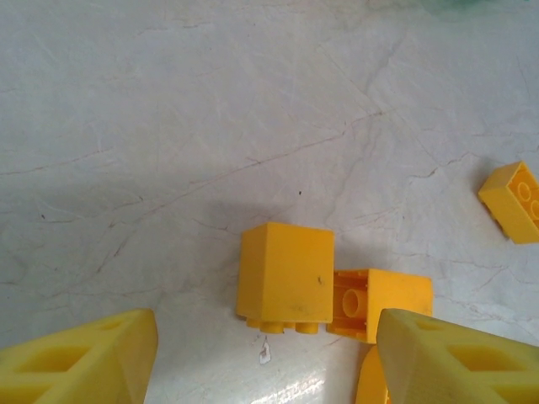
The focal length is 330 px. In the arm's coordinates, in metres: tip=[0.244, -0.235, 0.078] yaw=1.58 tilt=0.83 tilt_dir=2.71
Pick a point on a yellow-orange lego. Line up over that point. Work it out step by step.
Yellow-orange lego: pixel (287, 274)
Going straight down, the gripper lands at: (209, 317)
Error right in the picture ≈ 0.022 m
Error up in the picture ≈ 0.017 m
Picture right, in the arm's axes = (cos(yaw), sin(yaw)) = (cos(1.58), sin(1.58)) = (-0.009, 1.000)
Picture up, in the arm's axes = (-sin(yaw), cos(yaw)) = (-1.000, -0.009)
Move = error right · picture right + error up · picture up = 0.022 · (-0.009, 1.000) + 0.017 · (-1.000, -0.009) = (-0.017, 0.022) m
Goal = tip + move = (0.244, -0.235) + (-0.017, 0.022) = (0.227, -0.213) m
Length of the move = √((-0.017)² + 0.022²) = 0.028 m
Already lined up (within 0.02 m)? 0.028 ≥ 0.02, so no
